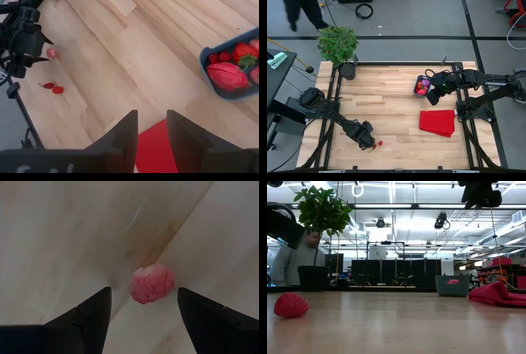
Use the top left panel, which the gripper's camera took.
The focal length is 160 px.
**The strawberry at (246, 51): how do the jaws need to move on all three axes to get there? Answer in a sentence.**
It's 17.3 cm to the right, 2.2 cm up and 17.8 cm forward.

